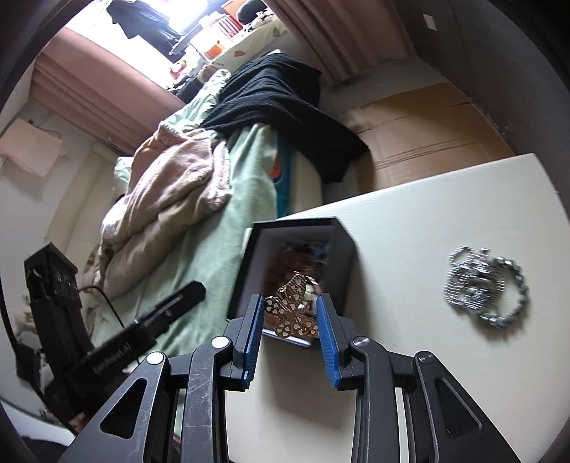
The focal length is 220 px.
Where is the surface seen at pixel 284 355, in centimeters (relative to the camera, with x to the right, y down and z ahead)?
(-0.5, 12.3, 22.2)

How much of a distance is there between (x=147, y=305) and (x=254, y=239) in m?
0.425

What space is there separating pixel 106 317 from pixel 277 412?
39.86 inches

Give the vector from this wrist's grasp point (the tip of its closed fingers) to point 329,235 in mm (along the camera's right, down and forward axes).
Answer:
(39, -46, 85)

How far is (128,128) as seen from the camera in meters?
1.394

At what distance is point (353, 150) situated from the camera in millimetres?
790

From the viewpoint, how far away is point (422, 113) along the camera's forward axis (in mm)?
725

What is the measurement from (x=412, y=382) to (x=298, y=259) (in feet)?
0.566

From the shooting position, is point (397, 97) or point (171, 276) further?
point (397, 97)

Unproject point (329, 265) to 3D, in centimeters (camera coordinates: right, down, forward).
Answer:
(3.3, 1.7, 17.5)

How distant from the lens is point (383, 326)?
7.07 inches

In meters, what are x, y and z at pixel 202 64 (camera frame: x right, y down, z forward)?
(-0.765, -1.609, 1.350)

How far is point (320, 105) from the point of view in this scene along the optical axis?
1178 millimetres

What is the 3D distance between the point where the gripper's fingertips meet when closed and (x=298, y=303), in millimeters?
9

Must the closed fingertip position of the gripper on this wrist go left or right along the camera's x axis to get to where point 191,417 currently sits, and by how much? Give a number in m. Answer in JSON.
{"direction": "left", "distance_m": 0.028}

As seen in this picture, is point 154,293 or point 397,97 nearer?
point 154,293

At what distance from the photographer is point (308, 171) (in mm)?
679

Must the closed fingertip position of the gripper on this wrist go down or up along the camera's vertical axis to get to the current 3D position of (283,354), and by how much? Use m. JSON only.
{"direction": "down", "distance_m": 0.085}

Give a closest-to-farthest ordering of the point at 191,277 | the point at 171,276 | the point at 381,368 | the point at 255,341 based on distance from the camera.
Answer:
the point at 381,368 < the point at 255,341 < the point at 191,277 < the point at 171,276

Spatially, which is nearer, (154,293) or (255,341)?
(255,341)

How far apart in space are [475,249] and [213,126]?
25.63 inches

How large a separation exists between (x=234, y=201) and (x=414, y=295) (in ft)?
1.138

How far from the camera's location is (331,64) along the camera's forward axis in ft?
3.254

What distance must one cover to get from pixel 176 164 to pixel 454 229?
538 mm

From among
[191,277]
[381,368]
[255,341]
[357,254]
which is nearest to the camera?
[381,368]

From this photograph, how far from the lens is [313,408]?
17.7 centimetres

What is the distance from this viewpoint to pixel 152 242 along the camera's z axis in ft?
1.482
